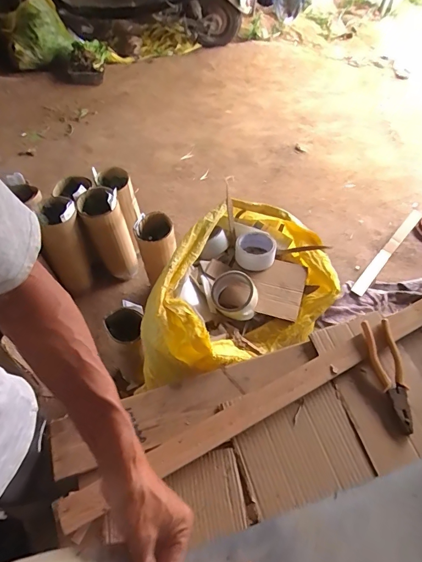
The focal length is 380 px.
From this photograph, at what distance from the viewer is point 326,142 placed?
2064 millimetres

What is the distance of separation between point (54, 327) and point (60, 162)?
6.278 ft

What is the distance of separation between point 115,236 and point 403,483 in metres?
1.137

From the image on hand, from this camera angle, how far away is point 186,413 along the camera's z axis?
63.3cm

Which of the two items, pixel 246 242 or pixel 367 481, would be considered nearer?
pixel 367 481

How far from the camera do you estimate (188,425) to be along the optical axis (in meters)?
0.620

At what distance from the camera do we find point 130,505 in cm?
36.3

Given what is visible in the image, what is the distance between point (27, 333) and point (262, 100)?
7.993ft

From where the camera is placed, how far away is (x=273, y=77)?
2.367 m

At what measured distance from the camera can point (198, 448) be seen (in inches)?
23.00

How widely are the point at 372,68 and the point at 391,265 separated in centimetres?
155.0

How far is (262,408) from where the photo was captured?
0.627m

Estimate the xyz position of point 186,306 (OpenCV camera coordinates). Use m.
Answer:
(-0.047, 0.050, 0.730)

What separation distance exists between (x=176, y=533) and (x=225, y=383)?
0.298 meters

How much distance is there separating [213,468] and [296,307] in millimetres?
347

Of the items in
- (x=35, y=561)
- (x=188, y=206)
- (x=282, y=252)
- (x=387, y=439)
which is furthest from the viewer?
(x=188, y=206)

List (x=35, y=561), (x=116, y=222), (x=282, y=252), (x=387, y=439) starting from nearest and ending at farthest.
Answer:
1. (x=35, y=561)
2. (x=387, y=439)
3. (x=282, y=252)
4. (x=116, y=222)

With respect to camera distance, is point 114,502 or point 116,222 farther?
point 116,222

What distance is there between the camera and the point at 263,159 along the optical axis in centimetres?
201.6

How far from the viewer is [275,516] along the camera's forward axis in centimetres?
55.4

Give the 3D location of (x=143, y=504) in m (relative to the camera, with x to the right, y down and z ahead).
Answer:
(-0.065, 0.217, 0.365)

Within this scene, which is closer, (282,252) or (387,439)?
(387,439)

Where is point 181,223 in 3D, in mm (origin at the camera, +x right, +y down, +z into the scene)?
(-156, -303, 1966)
